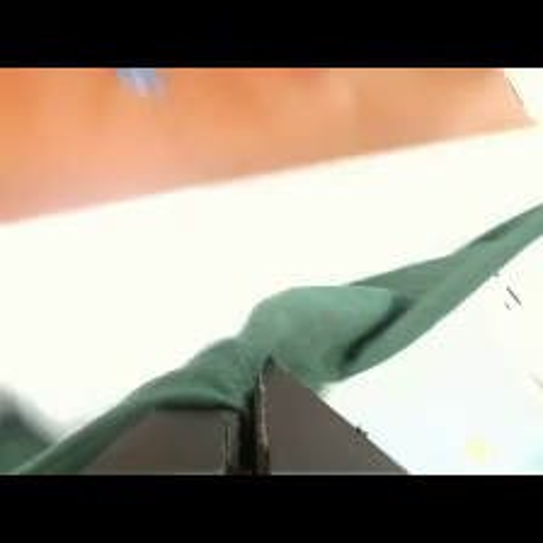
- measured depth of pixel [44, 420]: 24.1 in
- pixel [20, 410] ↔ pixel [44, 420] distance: 1.1 in
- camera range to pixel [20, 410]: 24.0 in
